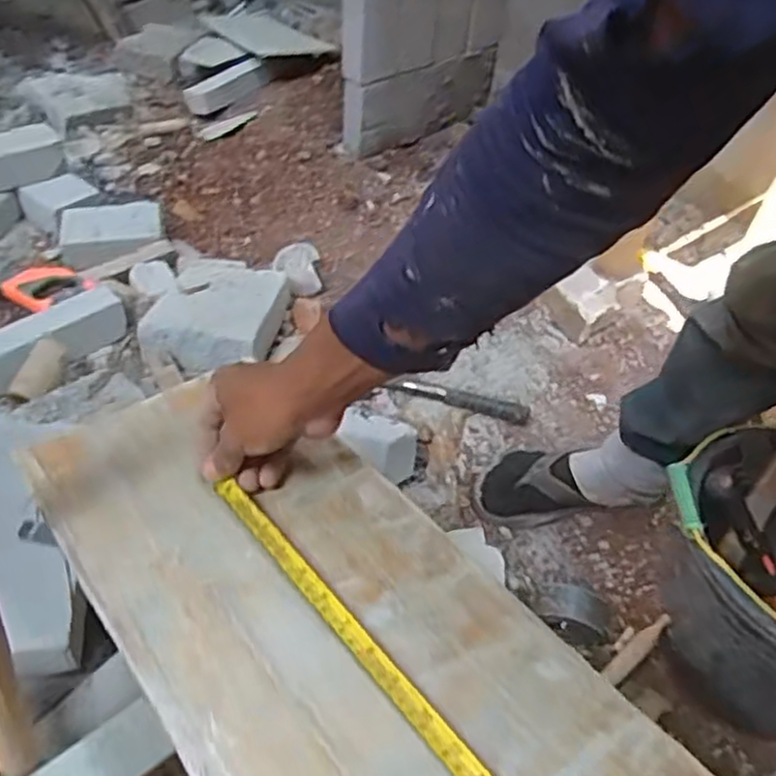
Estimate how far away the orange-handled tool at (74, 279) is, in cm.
132.8
